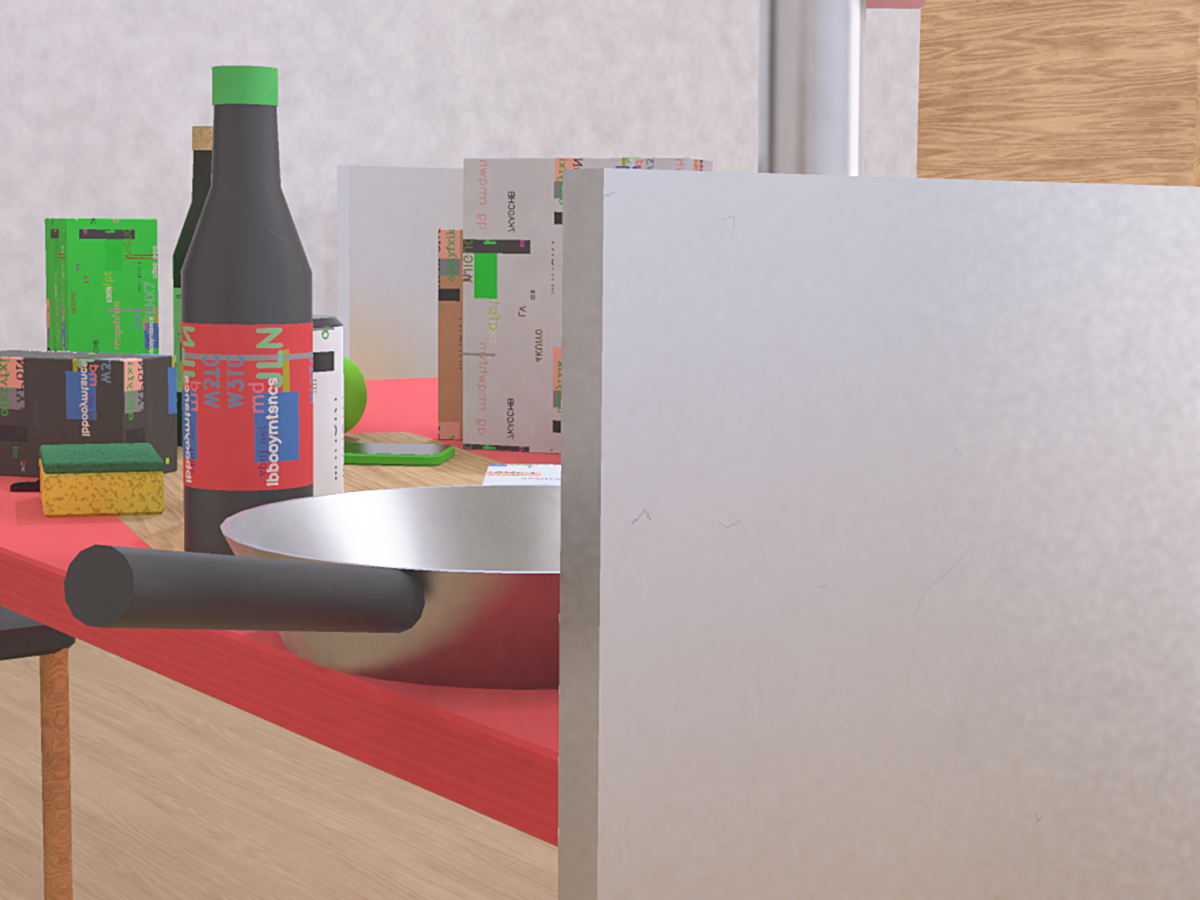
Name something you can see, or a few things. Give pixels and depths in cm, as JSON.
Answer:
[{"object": "sponge", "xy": [101, 480], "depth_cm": 112.3}]

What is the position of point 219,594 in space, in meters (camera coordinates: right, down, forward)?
(-0.106, 0.040, 0.570)

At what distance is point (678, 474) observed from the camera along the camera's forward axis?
59.6cm

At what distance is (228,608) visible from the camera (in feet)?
1.891

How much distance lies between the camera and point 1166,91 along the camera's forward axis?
329.7cm

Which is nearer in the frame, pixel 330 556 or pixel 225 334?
pixel 330 556

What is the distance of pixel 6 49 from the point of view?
167.17 inches

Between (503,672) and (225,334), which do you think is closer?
(503,672)

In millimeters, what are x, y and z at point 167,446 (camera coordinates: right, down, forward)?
(-280, -2, 1325)

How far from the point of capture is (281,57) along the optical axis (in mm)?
4663

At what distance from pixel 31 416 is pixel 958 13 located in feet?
8.773

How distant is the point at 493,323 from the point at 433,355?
3109 mm

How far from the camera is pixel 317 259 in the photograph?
4.771 metres

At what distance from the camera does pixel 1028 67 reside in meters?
3.530

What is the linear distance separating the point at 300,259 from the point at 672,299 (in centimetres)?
38.6

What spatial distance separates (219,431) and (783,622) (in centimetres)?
38.3

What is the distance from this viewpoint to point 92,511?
3.684 feet

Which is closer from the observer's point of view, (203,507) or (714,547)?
(714,547)
